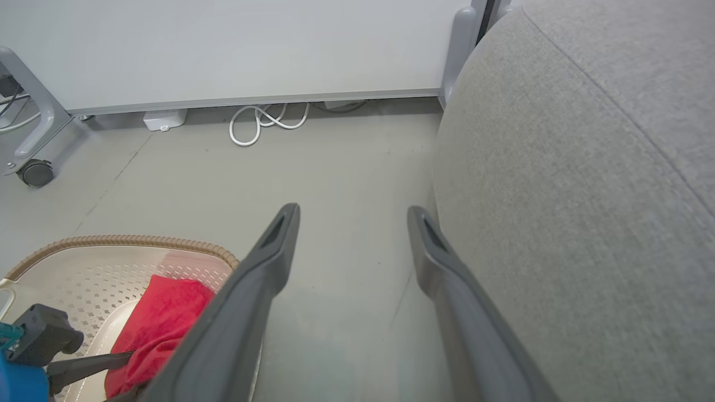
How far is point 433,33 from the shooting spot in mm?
521

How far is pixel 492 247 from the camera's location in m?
0.197

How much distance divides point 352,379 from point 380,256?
0.179m

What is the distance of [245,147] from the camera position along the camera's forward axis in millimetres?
633

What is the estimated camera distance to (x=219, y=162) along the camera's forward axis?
0.608 metres

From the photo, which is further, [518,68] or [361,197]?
[361,197]

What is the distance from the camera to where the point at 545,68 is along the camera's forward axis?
0.179 meters

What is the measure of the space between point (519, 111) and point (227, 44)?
0.562 metres

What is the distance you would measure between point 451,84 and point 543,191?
0.519m

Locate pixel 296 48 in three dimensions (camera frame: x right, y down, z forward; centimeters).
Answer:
(-11.5, -30.1, 54.1)

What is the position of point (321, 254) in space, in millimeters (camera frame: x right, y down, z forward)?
(-55, 93, 456)

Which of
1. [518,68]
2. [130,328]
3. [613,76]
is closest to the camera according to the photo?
[613,76]

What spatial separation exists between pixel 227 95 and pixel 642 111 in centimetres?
68.6

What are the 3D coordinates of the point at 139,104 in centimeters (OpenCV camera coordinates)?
(-51.1, -22.5, 63.4)

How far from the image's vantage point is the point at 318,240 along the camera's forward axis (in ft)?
1.553

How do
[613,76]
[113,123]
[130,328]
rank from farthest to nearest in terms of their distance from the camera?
[113,123] → [130,328] → [613,76]

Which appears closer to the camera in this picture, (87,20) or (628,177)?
(628,177)

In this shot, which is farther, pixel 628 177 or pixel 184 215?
pixel 184 215

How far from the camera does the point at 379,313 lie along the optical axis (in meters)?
0.394

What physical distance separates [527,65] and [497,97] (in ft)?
0.095

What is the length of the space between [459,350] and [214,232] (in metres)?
0.514

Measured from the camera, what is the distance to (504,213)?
185mm

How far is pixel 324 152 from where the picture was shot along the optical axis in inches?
24.10
